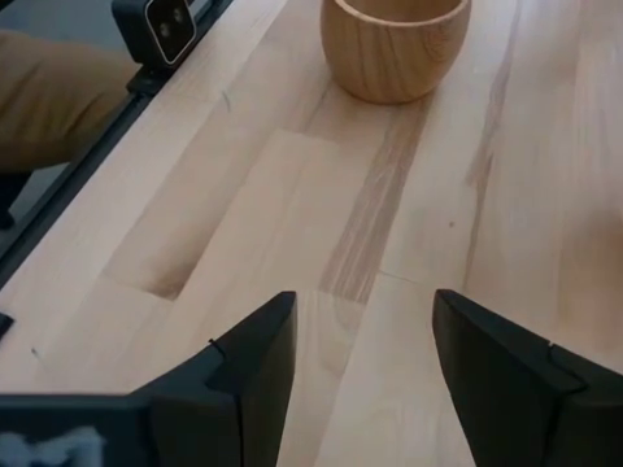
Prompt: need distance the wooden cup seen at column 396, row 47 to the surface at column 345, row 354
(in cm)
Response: around 17.4 cm

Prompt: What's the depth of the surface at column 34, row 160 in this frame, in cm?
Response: around 63.2 cm

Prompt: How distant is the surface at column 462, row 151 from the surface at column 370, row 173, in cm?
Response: around 6.3 cm

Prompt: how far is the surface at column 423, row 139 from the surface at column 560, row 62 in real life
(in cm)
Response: around 13.8 cm

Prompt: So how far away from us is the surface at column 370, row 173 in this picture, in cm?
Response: around 26.0 cm

